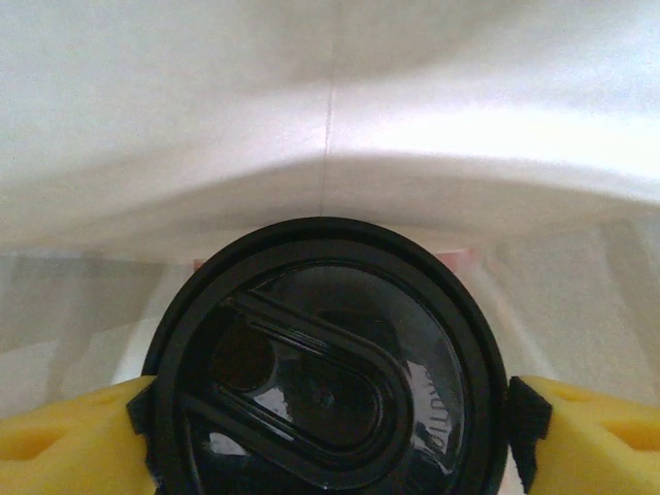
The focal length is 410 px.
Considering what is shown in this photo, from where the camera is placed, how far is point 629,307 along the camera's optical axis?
0.22m

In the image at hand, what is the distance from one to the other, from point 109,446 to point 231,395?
1.44 inches

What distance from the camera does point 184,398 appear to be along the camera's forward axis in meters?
0.10

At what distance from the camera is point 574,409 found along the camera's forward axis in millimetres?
72

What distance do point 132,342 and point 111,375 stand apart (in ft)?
0.06

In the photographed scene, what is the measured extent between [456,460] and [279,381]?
0.161ft

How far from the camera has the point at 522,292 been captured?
0.716ft

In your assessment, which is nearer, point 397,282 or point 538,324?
point 397,282

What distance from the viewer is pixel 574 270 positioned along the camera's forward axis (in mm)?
218

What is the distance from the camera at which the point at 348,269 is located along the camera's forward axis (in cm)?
11.2

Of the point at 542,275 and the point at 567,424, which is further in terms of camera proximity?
the point at 542,275

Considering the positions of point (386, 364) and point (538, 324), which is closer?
point (386, 364)

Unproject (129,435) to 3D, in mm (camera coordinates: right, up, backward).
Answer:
(-38, -36, -76)

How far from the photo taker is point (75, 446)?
0.206ft

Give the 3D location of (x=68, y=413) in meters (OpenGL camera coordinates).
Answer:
(-0.048, -0.031, -0.074)

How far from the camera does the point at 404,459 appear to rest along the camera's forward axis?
103 millimetres

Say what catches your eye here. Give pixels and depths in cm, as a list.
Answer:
- takeout coffee (329, 382): 10.5 cm

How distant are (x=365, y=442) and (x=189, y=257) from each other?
0.14 meters
